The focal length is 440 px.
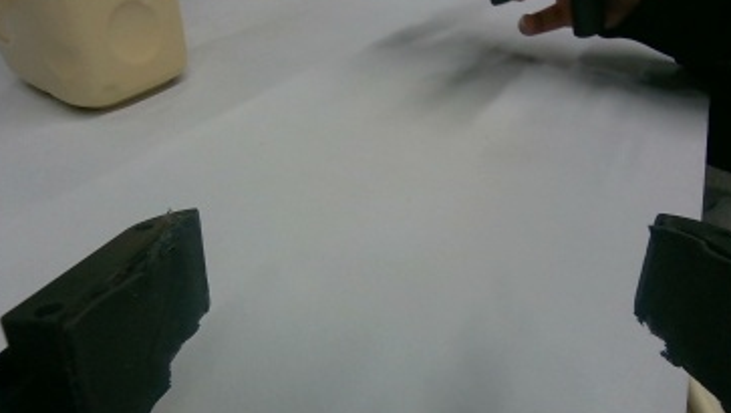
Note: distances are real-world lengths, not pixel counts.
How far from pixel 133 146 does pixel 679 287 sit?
0.251m

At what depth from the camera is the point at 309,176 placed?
0.238m

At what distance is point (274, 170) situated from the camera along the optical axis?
23.9 centimetres

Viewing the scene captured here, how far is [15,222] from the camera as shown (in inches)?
7.69

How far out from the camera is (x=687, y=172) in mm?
280

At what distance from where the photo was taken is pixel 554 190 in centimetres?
25.1

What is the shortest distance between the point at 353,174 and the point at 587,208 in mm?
133

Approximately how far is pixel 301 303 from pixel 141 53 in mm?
182

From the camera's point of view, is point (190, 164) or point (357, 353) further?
point (190, 164)

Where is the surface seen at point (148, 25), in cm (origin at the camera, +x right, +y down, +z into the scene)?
(-12.4, -10.3, 25.3)

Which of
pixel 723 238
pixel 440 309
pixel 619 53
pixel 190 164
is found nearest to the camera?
pixel 723 238

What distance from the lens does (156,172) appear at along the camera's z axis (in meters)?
0.228

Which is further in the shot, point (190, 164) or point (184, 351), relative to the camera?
point (190, 164)

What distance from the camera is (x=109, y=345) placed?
6.4 centimetres

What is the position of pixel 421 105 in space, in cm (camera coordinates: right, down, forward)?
(4.0, -7.0, 30.6)

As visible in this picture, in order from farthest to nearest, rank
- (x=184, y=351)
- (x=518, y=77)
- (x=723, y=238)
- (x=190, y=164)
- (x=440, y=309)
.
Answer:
(x=518, y=77), (x=190, y=164), (x=440, y=309), (x=184, y=351), (x=723, y=238)

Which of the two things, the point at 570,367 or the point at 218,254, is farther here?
the point at 218,254

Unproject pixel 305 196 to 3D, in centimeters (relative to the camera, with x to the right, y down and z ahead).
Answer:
(-3.1, -0.5, 22.6)

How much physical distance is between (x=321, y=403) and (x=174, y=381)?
0.051 meters

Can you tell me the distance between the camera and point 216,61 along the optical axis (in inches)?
12.69

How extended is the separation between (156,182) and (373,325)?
132 millimetres

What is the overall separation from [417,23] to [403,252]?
0.965 ft

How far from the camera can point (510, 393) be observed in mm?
158
